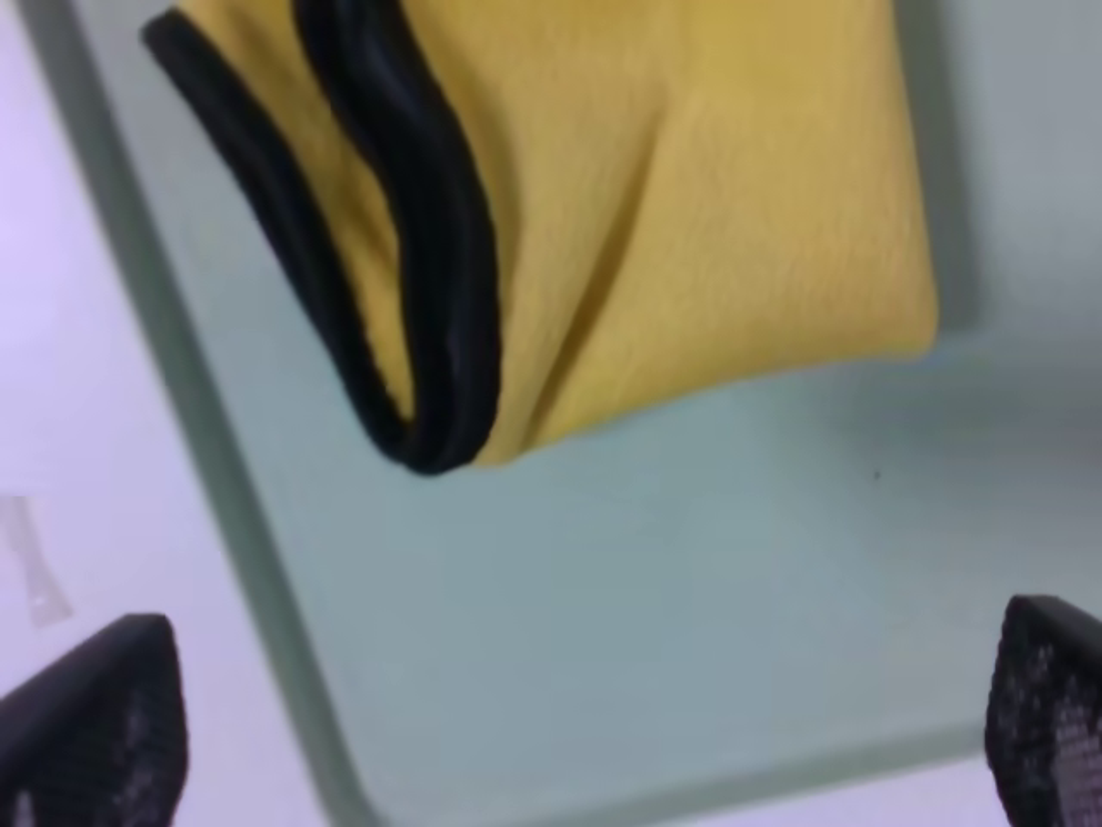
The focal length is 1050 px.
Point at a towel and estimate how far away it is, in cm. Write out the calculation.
Pixel: (548, 216)
Opposite edges: (267, 236), (925, 236)
Apparent size = 925 − 267 = 658 px
Real size ≈ 14.8 cm
Depth = focal length × real size / apparent size = 1050 × 14.8 / 658 = 23.6 cm
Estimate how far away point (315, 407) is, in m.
0.283
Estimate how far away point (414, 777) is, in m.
0.314
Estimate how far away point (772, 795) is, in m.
0.319
